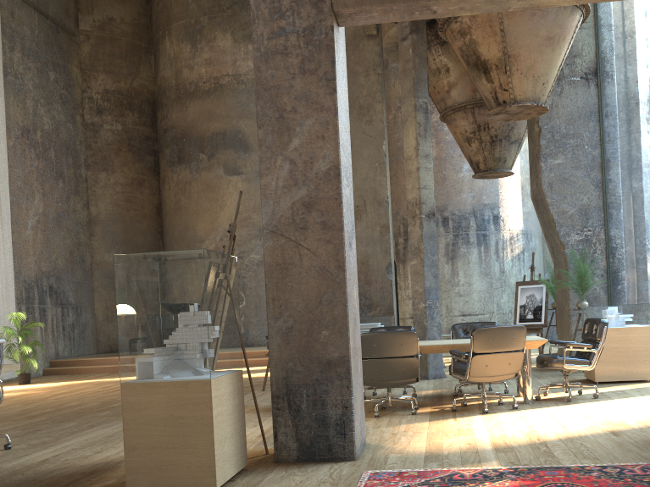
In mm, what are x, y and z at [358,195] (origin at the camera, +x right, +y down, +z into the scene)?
(573, -796, 12579)

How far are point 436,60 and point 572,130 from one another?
3.55 m

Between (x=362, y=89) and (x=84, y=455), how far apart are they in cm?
821

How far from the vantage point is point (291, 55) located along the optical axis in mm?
5693

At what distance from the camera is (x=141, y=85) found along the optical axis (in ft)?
71.4

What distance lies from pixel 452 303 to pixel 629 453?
13536mm

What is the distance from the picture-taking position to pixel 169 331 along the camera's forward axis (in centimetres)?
4836

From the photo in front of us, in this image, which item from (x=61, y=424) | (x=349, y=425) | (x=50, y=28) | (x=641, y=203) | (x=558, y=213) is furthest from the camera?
(x=641, y=203)

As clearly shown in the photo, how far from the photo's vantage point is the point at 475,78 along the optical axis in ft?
33.2

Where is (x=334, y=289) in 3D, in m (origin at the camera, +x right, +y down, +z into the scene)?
(0.07, 0.34, 5.49)

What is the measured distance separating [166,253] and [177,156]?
18863 millimetres

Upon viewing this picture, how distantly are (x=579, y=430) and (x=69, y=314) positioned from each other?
15.4m

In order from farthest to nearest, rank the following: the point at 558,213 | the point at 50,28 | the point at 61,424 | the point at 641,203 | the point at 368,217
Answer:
the point at 641,203
the point at 50,28
the point at 368,217
the point at 558,213
the point at 61,424

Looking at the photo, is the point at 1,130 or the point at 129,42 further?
the point at 129,42

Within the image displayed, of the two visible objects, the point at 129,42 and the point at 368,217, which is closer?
the point at 368,217

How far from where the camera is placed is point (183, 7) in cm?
2050

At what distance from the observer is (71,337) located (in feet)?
61.9

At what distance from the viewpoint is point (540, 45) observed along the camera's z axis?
9.56 m

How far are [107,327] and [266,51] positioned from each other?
1599 cm

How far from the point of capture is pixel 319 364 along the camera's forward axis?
547cm

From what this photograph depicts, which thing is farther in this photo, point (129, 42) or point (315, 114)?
point (129, 42)

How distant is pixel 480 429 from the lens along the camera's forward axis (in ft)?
21.0

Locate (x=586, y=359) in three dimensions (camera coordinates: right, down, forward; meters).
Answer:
(2.86, 1.26, 7.92)
